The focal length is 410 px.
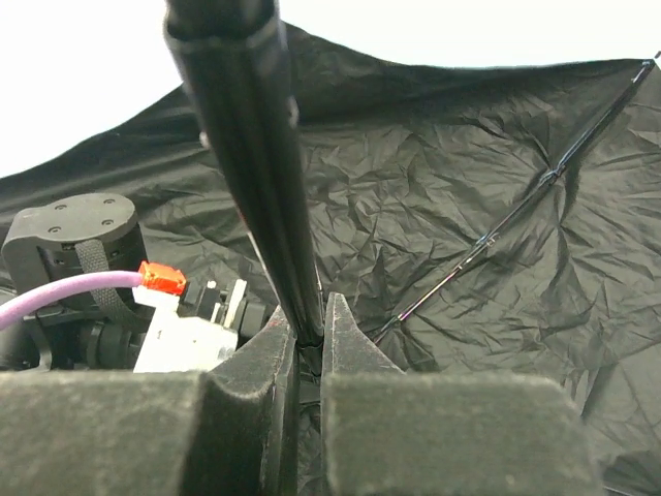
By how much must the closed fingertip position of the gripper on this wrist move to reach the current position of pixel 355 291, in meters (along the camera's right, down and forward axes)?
(0.029, 0.023, 0.268)

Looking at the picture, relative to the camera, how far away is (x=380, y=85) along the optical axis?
45.2cm

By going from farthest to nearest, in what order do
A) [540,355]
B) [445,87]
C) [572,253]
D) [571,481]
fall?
[445,87] > [572,253] > [540,355] > [571,481]

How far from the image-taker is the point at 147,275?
0.632 ft

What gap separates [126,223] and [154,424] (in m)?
0.230

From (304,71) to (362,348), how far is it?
407mm

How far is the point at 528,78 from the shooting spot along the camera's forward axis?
0.459 m

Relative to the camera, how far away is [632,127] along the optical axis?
0.426 metres

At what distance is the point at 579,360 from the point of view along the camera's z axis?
375 millimetres

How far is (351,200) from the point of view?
0.460m

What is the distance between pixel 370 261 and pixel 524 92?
266 mm

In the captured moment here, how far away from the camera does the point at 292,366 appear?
0.272ft

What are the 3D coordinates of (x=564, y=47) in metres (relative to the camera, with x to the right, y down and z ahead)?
(0.252, -0.221, 0.437)

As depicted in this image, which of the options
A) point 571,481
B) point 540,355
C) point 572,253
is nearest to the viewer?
point 571,481

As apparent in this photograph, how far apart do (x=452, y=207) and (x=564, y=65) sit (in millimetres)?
203

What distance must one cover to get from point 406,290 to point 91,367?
283 millimetres

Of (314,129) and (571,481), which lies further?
(314,129)

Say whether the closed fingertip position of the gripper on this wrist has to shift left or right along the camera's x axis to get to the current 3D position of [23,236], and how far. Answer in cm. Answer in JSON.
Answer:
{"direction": "left", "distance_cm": 16.0}

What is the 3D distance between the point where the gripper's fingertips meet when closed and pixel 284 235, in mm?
92

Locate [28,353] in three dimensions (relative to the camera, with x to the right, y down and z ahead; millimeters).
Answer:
(-188, 64, 247)

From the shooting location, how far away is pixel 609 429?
348 mm

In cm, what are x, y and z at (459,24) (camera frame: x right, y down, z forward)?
(13.3, -23.9, 42.5)

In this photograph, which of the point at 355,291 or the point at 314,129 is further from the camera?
the point at 314,129

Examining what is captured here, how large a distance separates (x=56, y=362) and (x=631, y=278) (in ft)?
1.634

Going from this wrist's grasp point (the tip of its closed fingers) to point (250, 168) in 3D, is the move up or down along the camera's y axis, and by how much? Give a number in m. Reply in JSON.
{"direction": "up", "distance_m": 0.029}

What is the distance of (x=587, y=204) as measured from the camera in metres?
0.439

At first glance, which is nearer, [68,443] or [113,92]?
[68,443]
